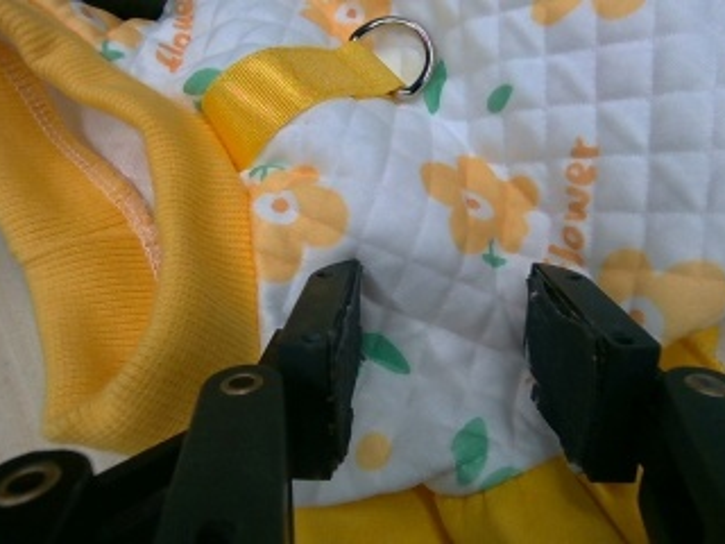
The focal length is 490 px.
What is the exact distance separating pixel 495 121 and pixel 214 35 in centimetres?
7.0

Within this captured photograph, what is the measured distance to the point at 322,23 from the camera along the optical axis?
13.6cm

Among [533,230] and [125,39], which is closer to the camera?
[533,230]

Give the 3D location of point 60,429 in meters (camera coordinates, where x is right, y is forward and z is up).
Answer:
(-0.051, 0.088, -0.027)

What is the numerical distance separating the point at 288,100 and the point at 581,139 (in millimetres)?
58

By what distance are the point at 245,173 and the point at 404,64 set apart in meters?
0.048

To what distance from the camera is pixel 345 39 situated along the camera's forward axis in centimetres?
12.4

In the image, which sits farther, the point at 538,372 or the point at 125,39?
the point at 125,39

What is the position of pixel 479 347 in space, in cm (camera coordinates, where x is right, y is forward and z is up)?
(2.3, 9.6, -1.5)

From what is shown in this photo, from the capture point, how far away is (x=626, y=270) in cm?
9.2

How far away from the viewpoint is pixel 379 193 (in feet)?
0.303

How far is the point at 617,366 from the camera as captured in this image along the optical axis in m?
0.064

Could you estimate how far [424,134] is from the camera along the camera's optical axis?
0.335 feet

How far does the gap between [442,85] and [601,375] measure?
8.1 centimetres

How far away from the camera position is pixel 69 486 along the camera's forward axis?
0.183 ft

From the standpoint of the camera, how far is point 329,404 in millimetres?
70

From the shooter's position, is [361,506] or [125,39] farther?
[125,39]
